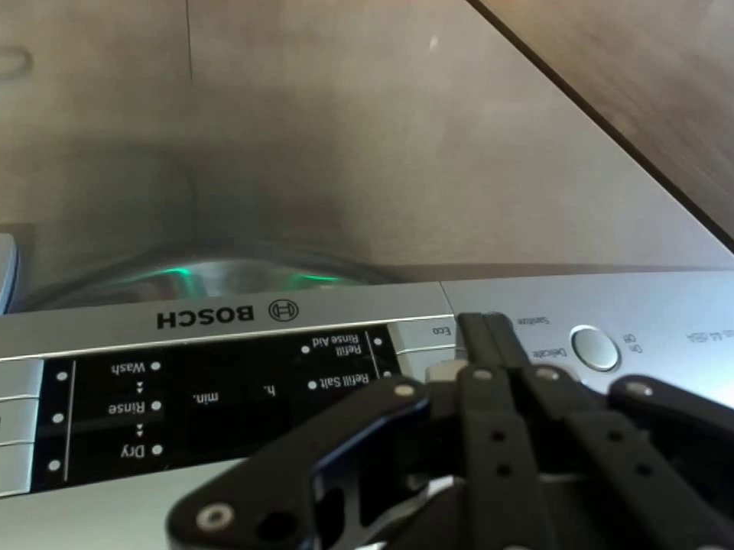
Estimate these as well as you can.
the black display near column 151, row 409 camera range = 18.3 centimetres
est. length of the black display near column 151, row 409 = 11.9 centimetres
